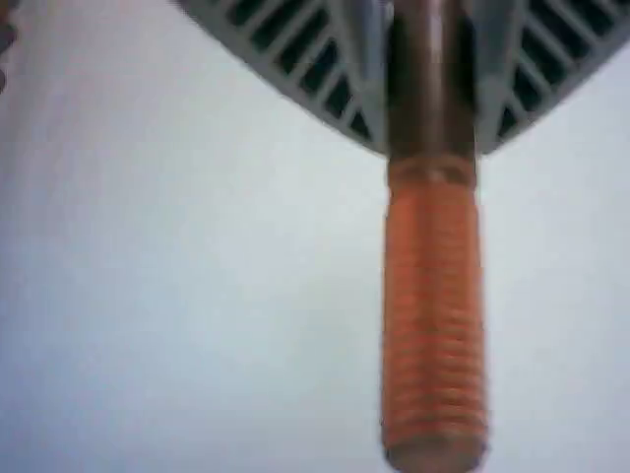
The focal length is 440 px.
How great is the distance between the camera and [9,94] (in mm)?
151

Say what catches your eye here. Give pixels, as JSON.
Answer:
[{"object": "copper bolt", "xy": [433, 326]}]
